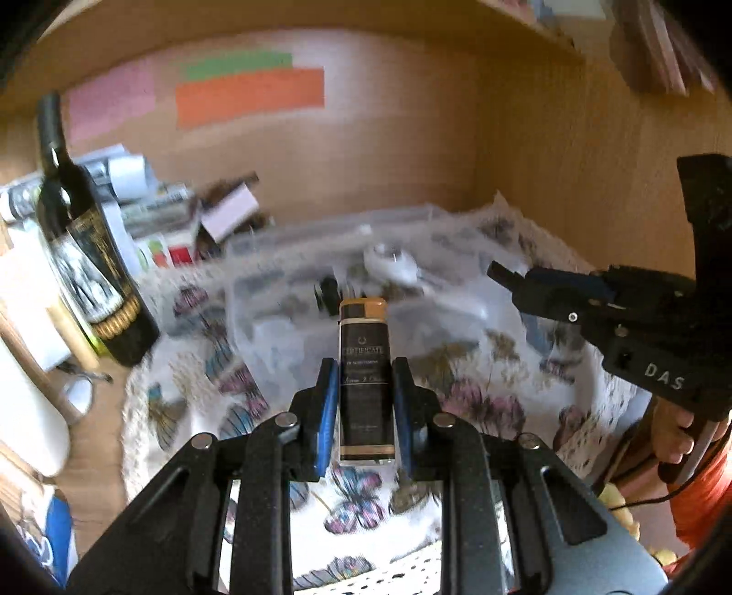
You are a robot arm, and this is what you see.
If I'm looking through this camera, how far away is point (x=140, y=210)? 212 mm
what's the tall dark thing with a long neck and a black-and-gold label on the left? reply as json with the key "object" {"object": "bottle"}
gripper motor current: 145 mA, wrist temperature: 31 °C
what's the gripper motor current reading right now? the gripper motor current is 145 mA.
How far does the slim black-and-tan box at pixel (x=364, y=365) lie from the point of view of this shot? 125 mm
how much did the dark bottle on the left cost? can't tell from the photo
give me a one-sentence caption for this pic A robot gripper holds a slim dark package in front of a clear bin on a butterfly-patterned cloth.
